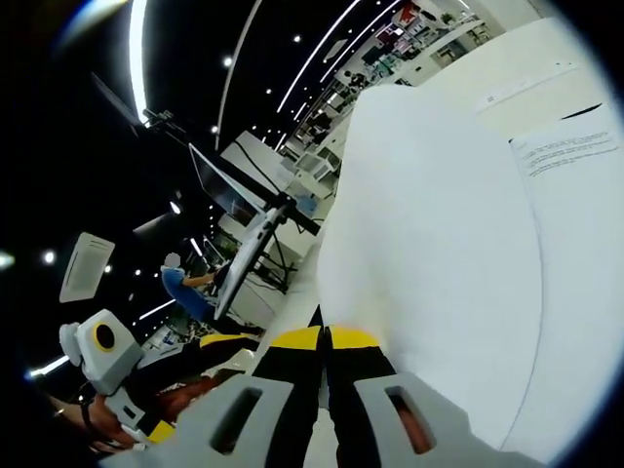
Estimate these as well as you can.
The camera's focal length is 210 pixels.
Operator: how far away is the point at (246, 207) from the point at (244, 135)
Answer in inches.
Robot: Approximately 192.7 inches.
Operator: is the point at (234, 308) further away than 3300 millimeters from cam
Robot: Nope.
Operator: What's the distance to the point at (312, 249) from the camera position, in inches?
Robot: Approximately 20.0 inches.
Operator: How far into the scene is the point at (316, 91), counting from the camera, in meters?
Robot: Approximately 4.545 meters.
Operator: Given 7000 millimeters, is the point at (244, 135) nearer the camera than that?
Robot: Yep.
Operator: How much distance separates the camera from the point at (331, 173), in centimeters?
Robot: Approximately 309.0 centimeters.
